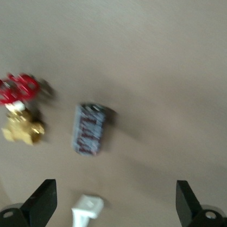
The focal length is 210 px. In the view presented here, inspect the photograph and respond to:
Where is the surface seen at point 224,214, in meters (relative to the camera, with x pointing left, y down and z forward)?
(-0.120, 0.109, 0.217)

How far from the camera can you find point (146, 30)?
0.189m

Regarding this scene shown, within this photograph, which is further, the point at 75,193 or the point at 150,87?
the point at 75,193

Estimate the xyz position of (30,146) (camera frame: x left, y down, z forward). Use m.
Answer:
(0.101, 0.040, 0.264)

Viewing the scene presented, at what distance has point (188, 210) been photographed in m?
0.115

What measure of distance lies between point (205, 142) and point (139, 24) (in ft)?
0.422

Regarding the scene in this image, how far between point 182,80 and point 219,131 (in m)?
0.061

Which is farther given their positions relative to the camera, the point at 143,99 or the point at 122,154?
the point at 122,154

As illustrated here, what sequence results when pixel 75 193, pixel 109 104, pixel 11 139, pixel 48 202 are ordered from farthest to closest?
1. pixel 75 193
2. pixel 11 139
3. pixel 109 104
4. pixel 48 202

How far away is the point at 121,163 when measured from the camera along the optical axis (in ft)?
0.770

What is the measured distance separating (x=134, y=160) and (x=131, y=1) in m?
0.158

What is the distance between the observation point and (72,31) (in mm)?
208

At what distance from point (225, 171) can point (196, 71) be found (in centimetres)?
10.5

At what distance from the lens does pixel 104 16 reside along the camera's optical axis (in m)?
0.196

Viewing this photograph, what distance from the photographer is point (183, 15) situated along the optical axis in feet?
0.579

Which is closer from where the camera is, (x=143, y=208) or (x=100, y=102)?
(x=100, y=102)

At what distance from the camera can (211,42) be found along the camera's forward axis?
0.176 m

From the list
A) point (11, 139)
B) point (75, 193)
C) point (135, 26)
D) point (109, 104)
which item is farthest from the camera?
point (75, 193)

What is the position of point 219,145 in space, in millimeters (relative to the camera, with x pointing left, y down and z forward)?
(-104, 31, 198)

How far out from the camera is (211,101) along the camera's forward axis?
18.9cm

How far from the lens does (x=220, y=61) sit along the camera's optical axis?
178 mm

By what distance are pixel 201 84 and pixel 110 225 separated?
20.2 cm

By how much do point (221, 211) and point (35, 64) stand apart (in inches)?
10.01
